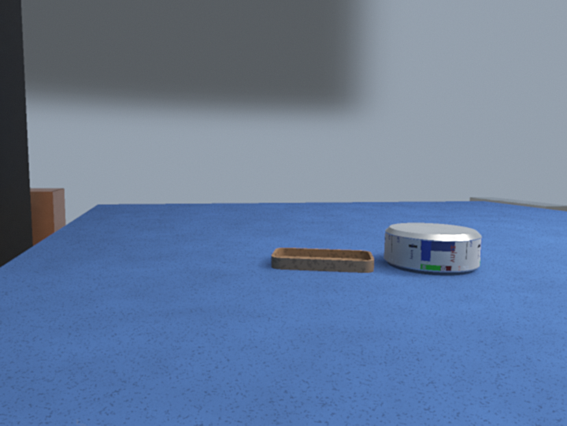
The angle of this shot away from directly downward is 84°.
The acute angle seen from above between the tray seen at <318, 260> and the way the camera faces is 84°.
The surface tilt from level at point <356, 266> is 90°.
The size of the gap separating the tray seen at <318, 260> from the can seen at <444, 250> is 12 millimeters.
